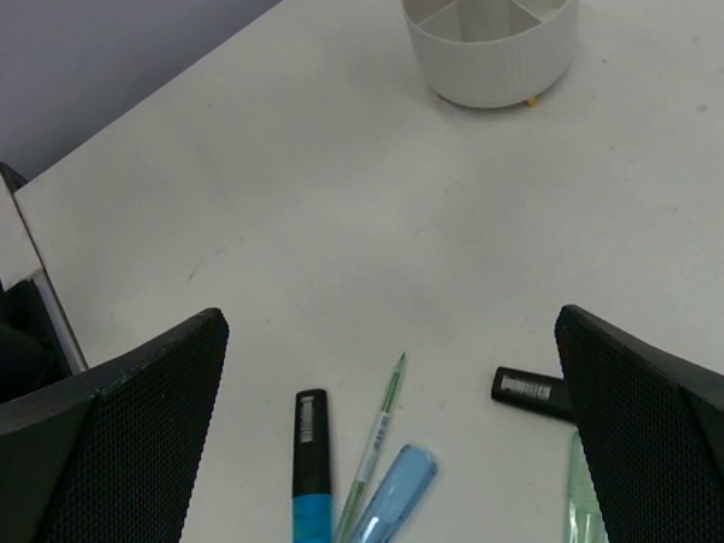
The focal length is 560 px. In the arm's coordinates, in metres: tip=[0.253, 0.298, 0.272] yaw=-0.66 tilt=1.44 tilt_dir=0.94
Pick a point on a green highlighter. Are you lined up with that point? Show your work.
Green highlighter: pixel (581, 509)
Where the gripper would land, going straight down: (489, 472)
Offset right in the picture ≈ 0.054 m
Offset up in the picture ≈ -0.025 m
Picture right, in the arm's axes = (cos(yaw), sin(yaw)) = (cos(-0.66), sin(-0.66)) = (0.790, -0.613)
Picture up, in the arm's axes = (-sin(yaw), cos(yaw)) = (0.613, 0.790)
Move = offset right × picture right + offset up × picture up = 0.054 × (0.790, -0.613) + (-0.025) × (0.613, 0.790) = (0.027, -0.053) m
Target = tip + move = (0.253, 0.298) + (0.027, -0.053) = (0.280, 0.245) m
Length of the move = √(0.027² + (-0.053)²) = 0.059 m
Lined up (within 0.02 m)? 0.059 ≥ 0.02, so no
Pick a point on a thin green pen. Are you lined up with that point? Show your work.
Thin green pen: pixel (374, 452)
Where the gripper would land, going straight down: (489, 472)
Offset right in the picture ≈ -0.078 m
Offset up in the picture ≈ 0.016 m
Picture right, in the arm's axes = (cos(yaw), sin(yaw)) = (cos(-0.66), sin(-0.66)) = (0.790, -0.613)
Picture up, in the arm's axes = (-sin(yaw), cos(yaw)) = (0.613, 0.790)
Move = offset right × picture right + offset up × picture up = -0.078 × (0.790, -0.613) + 0.016 × (0.613, 0.790) = (-0.052, 0.060) m
Target = tip + move = (0.253, 0.298) + (-0.052, 0.060) = (0.201, 0.358) m
Length of the move = √((-0.052)² + 0.060²) = 0.079 m
Lined up (within 0.02 m)? 0.079 ≥ 0.02, so no
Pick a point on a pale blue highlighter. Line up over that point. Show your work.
Pale blue highlighter: pixel (393, 505)
Where the gripper would land, going straight down: (489, 472)
Offset right in the picture ≈ -0.062 m
Offset up in the picture ≈ -0.019 m
Picture right, in the arm's axes = (cos(yaw), sin(yaw)) = (cos(-0.66), sin(-0.66)) = (0.790, -0.613)
Picture up, in the arm's axes = (-sin(yaw), cos(yaw)) = (0.613, 0.790)
Move = offset right × picture right + offset up × picture up = -0.062 × (0.790, -0.613) + (-0.019) × (0.613, 0.790) = (-0.061, 0.023) m
Target = tip + move = (0.253, 0.298) + (-0.061, 0.023) = (0.192, 0.321) m
Length of the move = √((-0.061)² + 0.023²) = 0.065 m
Lined up before moving (within 0.02 m)? 0.065 ≥ 0.02, so no
